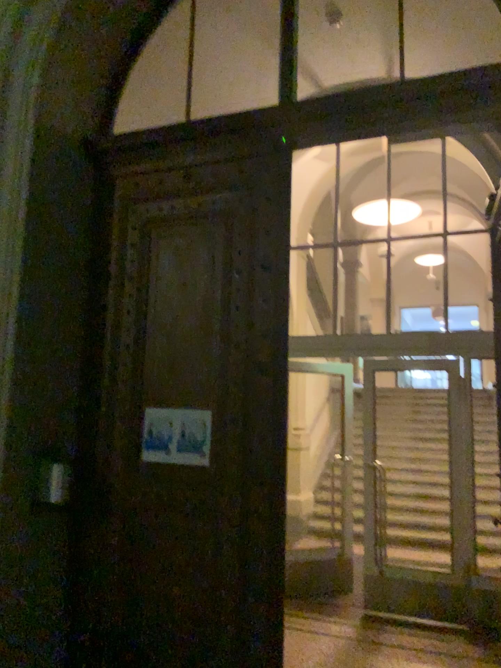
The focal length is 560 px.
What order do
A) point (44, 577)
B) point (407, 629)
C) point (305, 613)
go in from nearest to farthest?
point (44, 577) < point (407, 629) < point (305, 613)

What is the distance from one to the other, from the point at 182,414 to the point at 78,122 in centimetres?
184

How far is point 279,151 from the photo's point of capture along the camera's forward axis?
3.09m

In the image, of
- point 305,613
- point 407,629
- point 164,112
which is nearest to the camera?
point 164,112

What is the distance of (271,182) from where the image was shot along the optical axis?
3111mm

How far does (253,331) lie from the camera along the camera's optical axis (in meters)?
3.03

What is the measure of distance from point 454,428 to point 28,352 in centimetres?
345

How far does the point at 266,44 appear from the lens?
4512mm

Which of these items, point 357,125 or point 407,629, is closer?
point 357,125

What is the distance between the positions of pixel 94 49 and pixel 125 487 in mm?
2594

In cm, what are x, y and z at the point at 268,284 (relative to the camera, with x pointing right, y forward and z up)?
(11, 305, 23)

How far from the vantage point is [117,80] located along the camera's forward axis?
356cm

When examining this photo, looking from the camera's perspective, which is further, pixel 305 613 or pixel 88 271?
pixel 305 613

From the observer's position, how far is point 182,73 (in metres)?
4.11

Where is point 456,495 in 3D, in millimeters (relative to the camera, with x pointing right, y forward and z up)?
(1721, 4641, -1404)

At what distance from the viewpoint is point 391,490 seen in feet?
16.0

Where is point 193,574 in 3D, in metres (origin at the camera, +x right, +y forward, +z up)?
(-0.30, 2.97, -1.32)

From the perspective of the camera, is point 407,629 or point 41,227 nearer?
point 41,227

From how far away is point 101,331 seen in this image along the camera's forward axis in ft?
11.1

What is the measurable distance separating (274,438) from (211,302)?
841 mm

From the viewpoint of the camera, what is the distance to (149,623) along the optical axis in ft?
9.92

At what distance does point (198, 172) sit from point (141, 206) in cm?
43

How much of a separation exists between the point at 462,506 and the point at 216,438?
2654 millimetres
